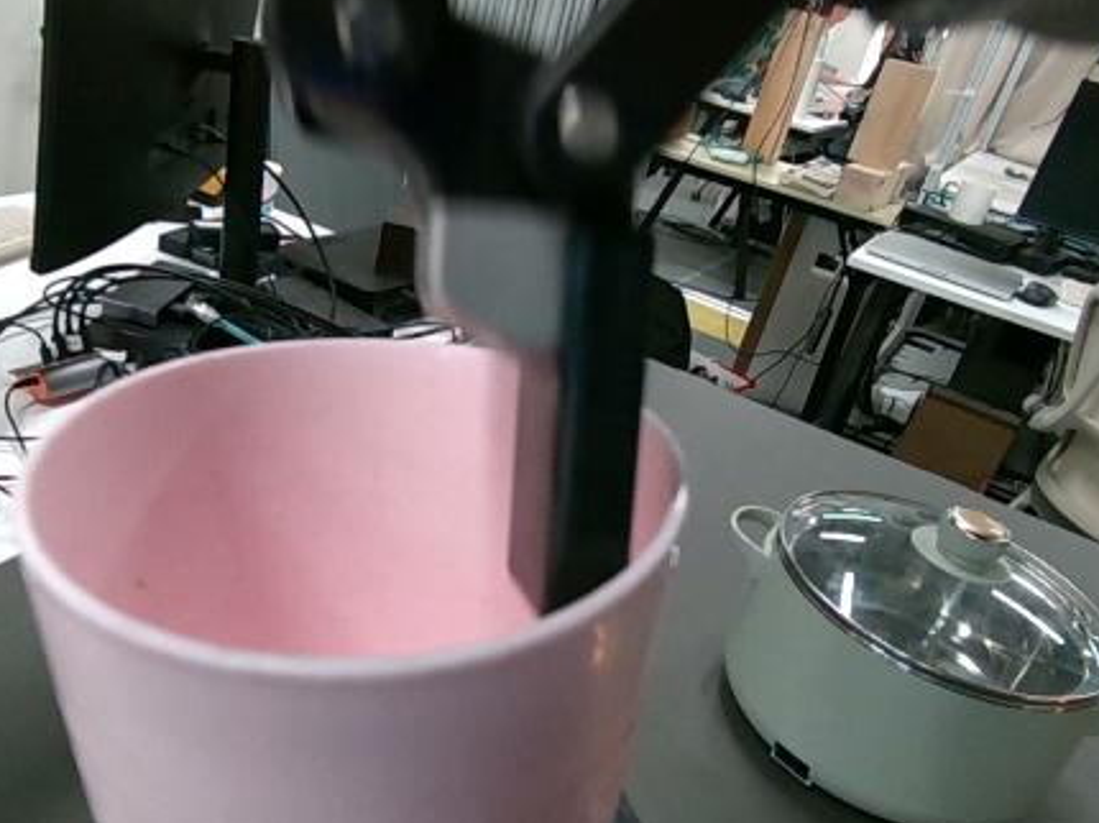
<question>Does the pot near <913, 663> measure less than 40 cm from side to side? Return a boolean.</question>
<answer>True</answer>
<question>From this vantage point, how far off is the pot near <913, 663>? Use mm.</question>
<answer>615 mm.</answer>
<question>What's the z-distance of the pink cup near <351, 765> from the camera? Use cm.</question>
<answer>8.1 cm.</answer>
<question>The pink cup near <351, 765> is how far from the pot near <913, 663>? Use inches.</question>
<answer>24.4 in.</answer>
